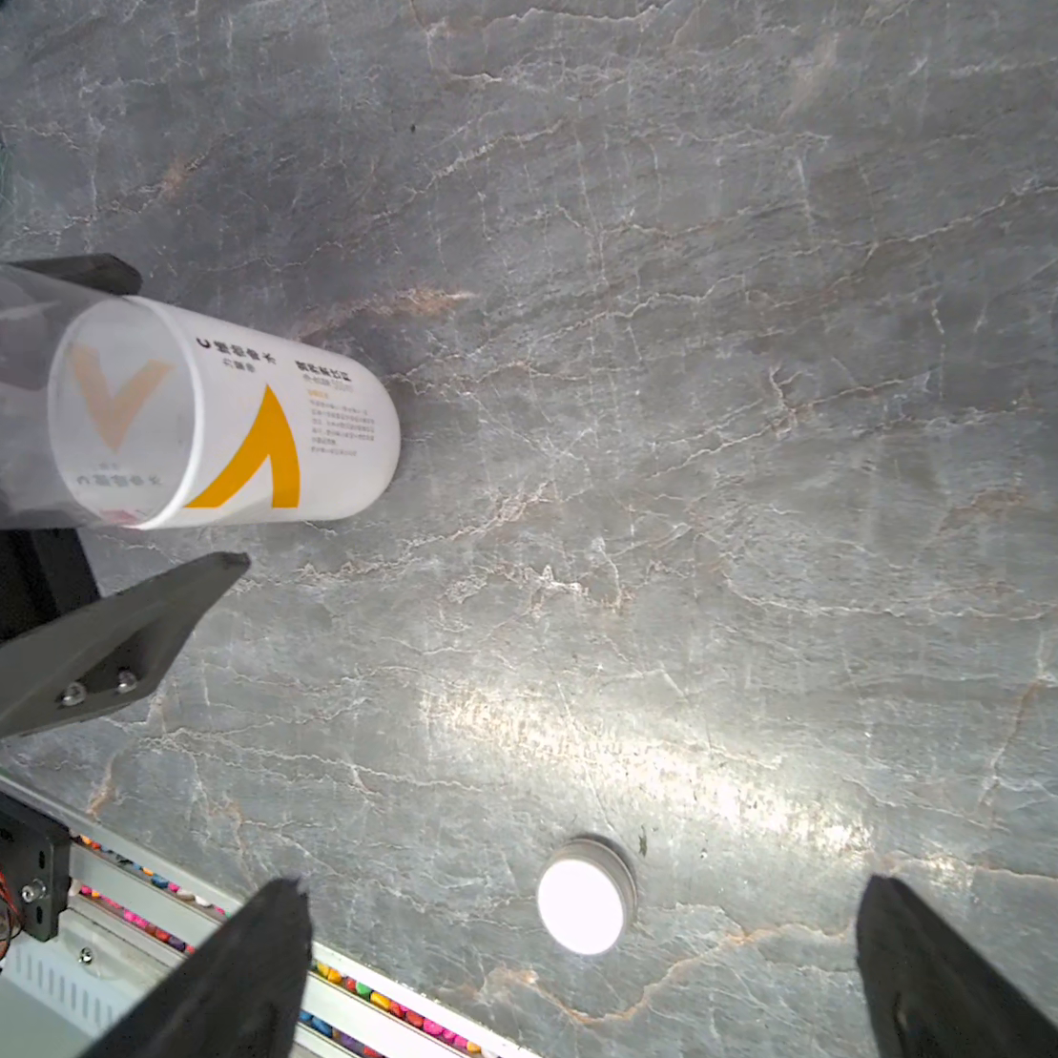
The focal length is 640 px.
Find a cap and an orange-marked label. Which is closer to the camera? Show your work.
Cap: at (584, 901), depth ≈ 25.7 cm
Orange-marked label: at (240, 437), depth ≈ 20.0 cm
Comparison: 20.0 < 25.7
Answer: orange-marked label
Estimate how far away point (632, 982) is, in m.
0.26
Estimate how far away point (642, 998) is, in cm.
26.2
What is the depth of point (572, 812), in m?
0.27
